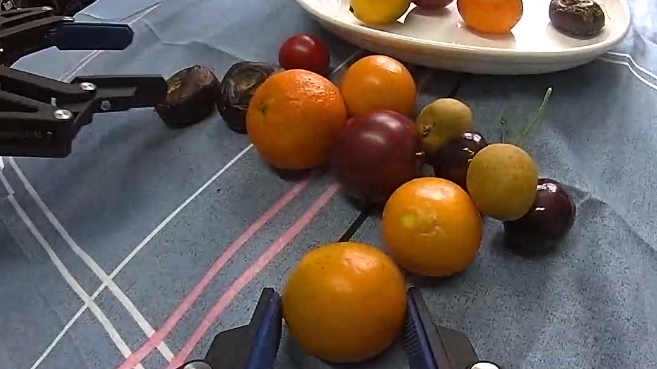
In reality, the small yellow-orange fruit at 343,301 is 0.038 m wide.
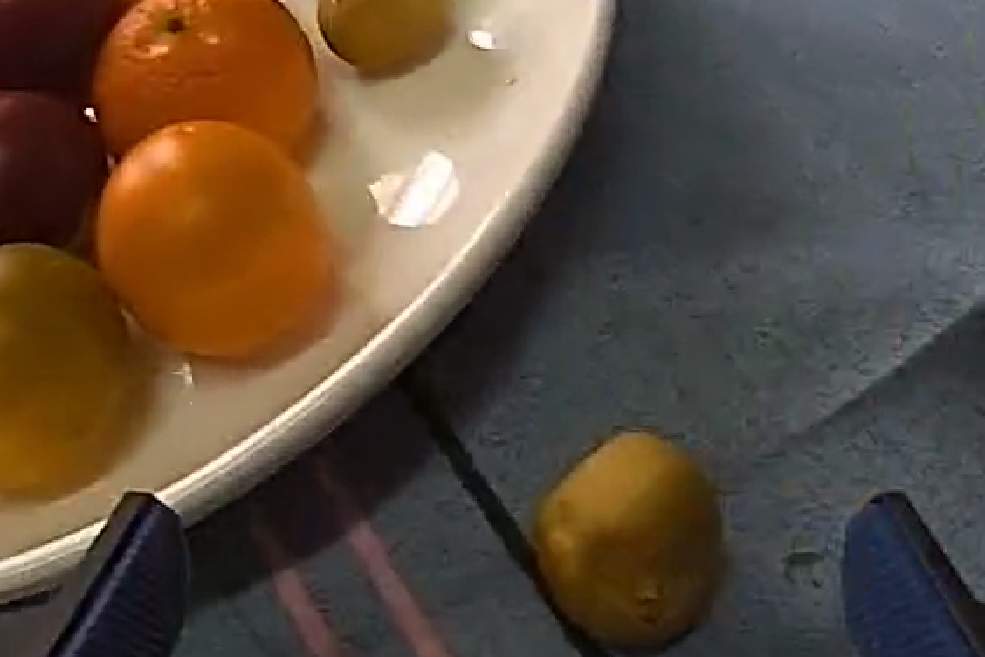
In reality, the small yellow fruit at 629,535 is 0.027 m wide.
